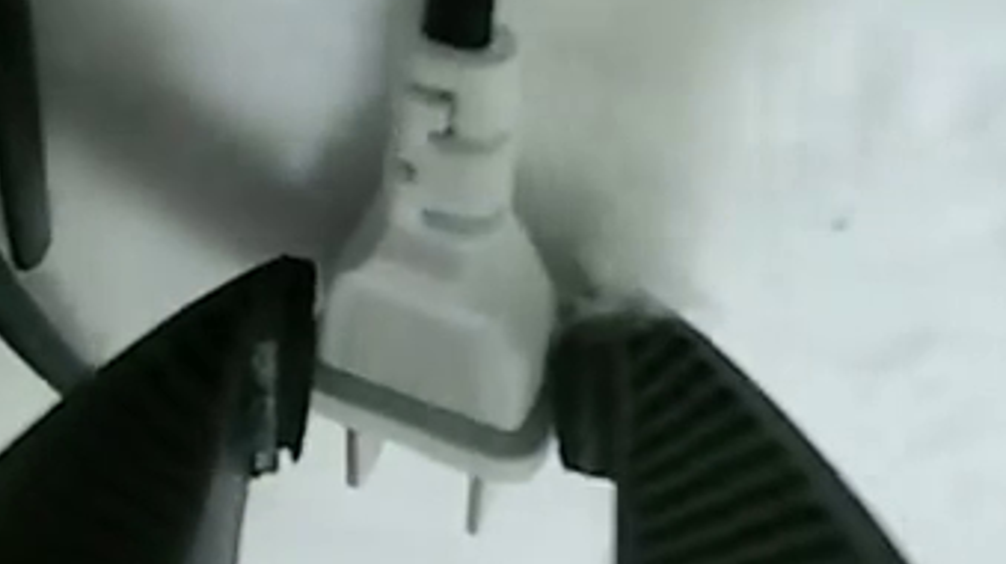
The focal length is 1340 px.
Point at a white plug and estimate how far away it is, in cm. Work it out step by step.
Location: (437, 313)
Edges: (335, 273), (549, 283)
Apparent size = sqrt((549 - 335)^2 + (283 - 273)^2) = 214 px
Real size: about 1.8 cm
Depth = focal length * real size / apparent size = 1340 * 1.8 / 214 = 11.3 cm
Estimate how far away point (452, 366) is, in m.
0.115
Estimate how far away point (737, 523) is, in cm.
9.6
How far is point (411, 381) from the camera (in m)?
0.119
